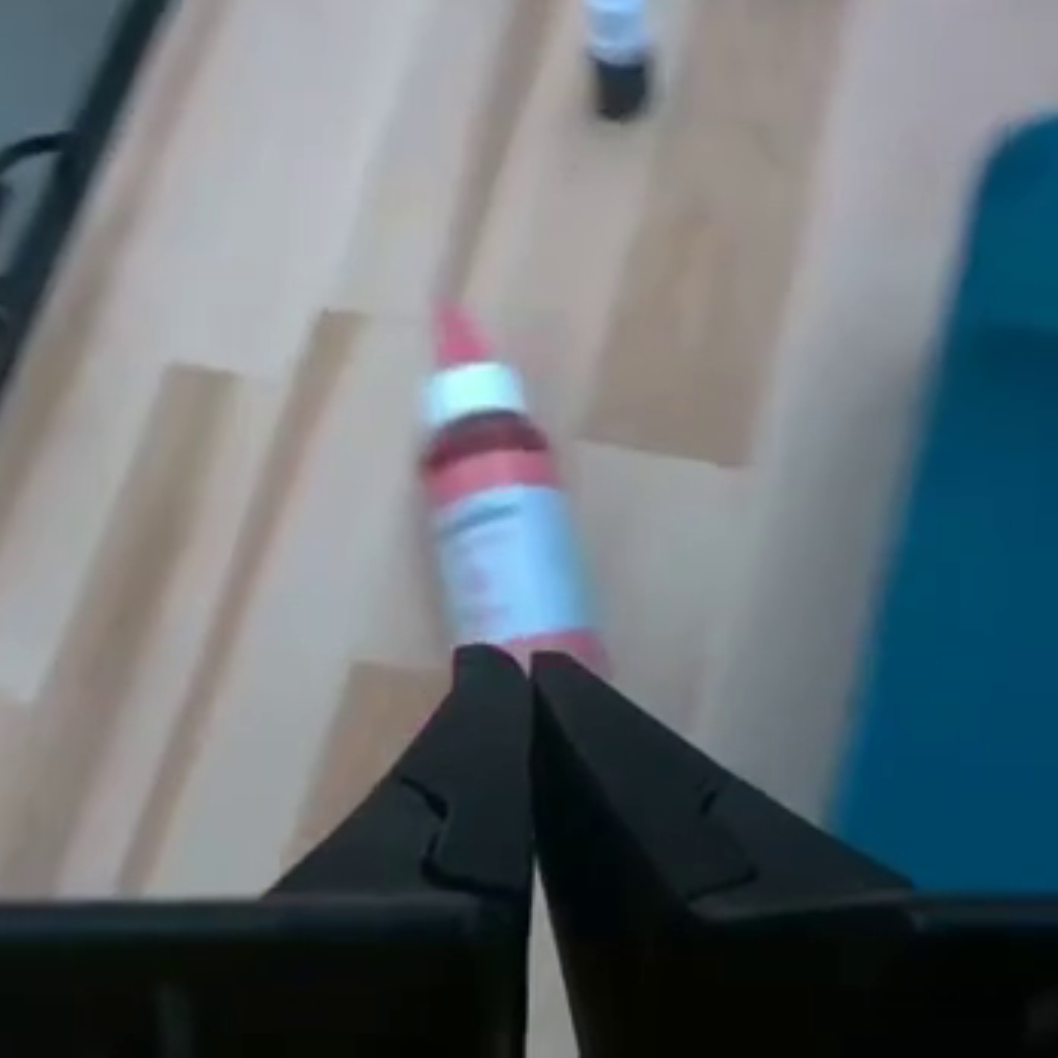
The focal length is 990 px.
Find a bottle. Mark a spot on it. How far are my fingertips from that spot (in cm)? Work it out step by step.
Where the fingertips would meet: at (525, 685), depth: about 10.9 cm
Bottle: at (503, 524), depth: about 22.6 cm
Forward = object depth - fingertip depth = 22.6 - 10.9 = 11.7 cm
Right of the fingertips: about 0.6 cm
Down from the fingertips: about -1.7 cm
Total distance = sqrt(forward^2 + right^2 + down^2) = sqrt(11.7^2 + 0.6^2 + (-1.7)^2) = 11.8 cm
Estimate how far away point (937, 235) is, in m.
0.273
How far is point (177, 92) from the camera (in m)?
0.349
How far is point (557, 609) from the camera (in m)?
0.224
